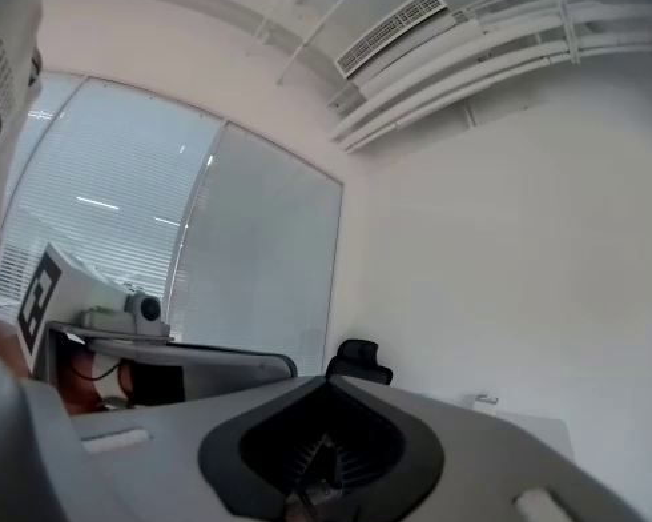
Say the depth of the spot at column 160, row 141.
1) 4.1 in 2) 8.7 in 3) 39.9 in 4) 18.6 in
3

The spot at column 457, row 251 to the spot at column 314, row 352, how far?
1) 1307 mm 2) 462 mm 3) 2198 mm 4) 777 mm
1

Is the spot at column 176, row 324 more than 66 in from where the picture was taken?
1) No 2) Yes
1

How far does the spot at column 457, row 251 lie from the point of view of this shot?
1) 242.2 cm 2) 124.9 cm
2

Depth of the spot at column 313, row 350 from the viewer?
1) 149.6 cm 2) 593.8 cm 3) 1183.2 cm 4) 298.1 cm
1

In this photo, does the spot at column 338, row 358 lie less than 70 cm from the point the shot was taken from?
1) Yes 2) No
2

